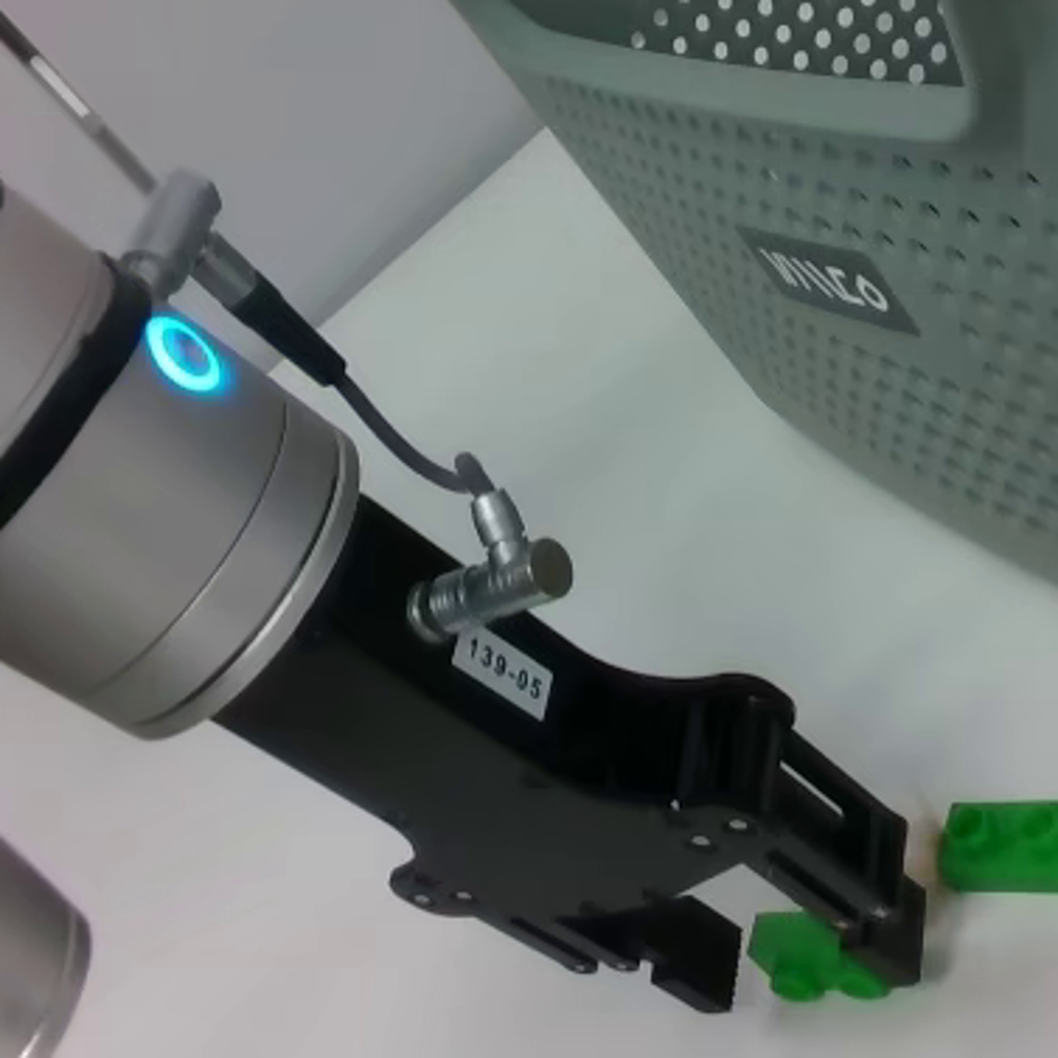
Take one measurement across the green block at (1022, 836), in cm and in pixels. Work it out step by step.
Real span ~ 1.7 cm
Endpoints: (1022, 804), (1022, 891)
Span in the image = 891 - 804 = 87 px
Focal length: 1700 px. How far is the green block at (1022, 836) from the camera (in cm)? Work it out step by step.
Distance = focal length * real span / span in the image = 1700 * 1.7 / 87 = 33.2 cm
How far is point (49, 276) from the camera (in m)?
0.24
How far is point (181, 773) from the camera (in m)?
0.56
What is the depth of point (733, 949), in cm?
36.1
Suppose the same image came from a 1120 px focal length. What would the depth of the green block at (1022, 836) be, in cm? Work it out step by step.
Distance = focal length * real span / span in the image = 1120 * 1.7 / 87 = 21.9 cm
